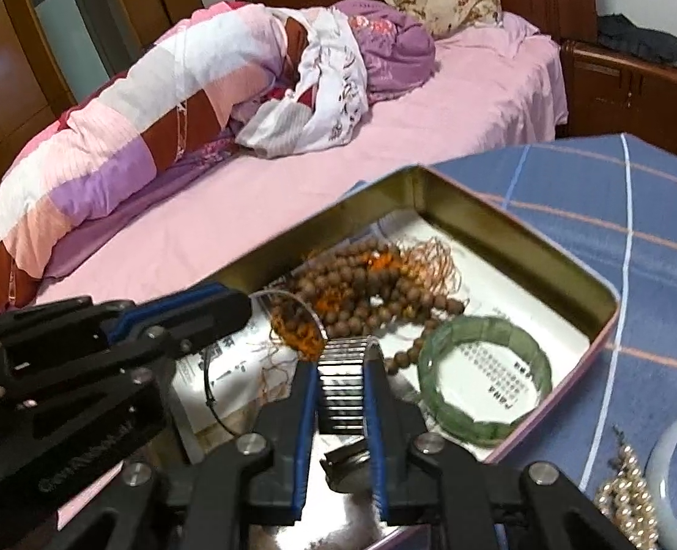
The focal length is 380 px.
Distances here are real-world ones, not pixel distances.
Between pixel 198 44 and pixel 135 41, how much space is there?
2107mm

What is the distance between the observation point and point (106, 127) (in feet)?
1.952

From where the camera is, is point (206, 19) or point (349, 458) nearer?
point (349, 458)

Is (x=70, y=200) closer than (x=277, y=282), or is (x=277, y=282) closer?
(x=277, y=282)

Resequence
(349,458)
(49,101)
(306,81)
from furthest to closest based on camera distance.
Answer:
1. (49,101)
2. (306,81)
3. (349,458)

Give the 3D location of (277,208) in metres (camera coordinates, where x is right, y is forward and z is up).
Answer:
(-0.097, 0.586, 0.106)

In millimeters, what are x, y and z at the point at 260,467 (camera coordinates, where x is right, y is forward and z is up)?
(-16, 70, -40)

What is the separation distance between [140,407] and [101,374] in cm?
1.8

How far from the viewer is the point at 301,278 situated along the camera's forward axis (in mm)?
209

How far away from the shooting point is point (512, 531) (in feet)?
0.191

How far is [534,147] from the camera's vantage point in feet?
0.902

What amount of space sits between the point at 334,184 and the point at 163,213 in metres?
0.349

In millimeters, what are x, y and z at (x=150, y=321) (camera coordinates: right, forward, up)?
(-69, 125, -17)

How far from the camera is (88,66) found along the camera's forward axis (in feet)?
7.581

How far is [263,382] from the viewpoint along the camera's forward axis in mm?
187

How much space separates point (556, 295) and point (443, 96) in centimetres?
75.4

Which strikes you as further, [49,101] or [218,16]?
[49,101]

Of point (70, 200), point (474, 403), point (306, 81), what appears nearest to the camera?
point (474, 403)

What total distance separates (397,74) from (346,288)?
0.791 m

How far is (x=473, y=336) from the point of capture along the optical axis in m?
0.178

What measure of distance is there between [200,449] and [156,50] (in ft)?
2.478

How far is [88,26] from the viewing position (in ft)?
6.830

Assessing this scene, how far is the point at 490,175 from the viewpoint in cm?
26.2
